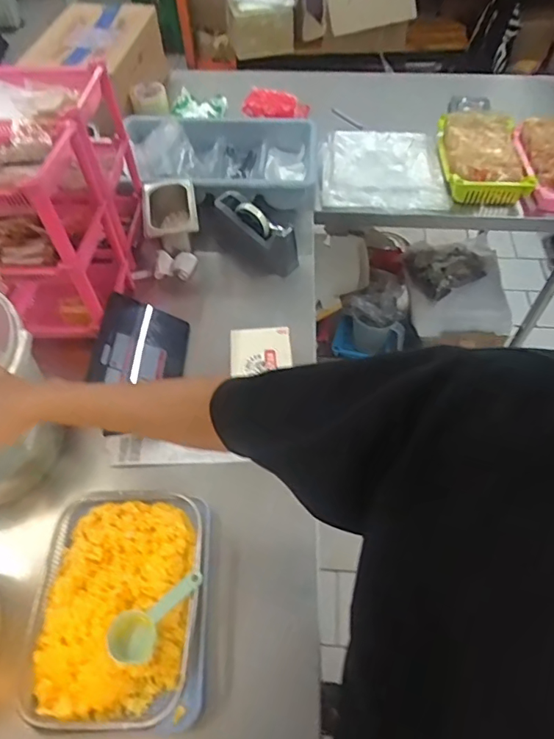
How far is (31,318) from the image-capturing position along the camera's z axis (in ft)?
3.219

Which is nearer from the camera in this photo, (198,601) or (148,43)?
(198,601)

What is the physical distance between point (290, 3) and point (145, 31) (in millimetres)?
1291

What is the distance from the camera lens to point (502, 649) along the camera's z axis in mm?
506

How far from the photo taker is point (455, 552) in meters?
0.518

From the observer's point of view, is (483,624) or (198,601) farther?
(198,601)

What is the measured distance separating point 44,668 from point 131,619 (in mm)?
125

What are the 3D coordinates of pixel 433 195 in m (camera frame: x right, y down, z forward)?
(0.376, -0.421, 1.202)

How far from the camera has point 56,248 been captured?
2.565ft

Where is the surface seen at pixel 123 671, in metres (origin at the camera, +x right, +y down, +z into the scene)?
(-0.195, 0.385, 0.636)

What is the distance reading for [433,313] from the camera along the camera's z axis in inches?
67.59

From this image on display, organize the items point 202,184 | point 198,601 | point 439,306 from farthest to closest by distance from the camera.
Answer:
1. point 439,306
2. point 202,184
3. point 198,601

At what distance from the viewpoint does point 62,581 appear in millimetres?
698

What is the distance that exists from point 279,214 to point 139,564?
842 millimetres

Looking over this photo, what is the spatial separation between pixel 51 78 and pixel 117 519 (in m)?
0.796

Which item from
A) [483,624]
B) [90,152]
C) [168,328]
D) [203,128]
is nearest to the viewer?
[483,624]

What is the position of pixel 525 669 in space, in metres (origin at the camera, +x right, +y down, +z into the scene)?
(0.248, 0.299, 0.497)

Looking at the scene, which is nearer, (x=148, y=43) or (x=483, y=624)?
(x=483, y=624)

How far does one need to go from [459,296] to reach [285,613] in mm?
1179

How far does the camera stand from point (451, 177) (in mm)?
1194

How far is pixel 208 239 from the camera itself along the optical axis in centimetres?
112.1

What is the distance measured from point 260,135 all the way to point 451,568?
3.629 feet

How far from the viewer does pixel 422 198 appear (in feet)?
3.928
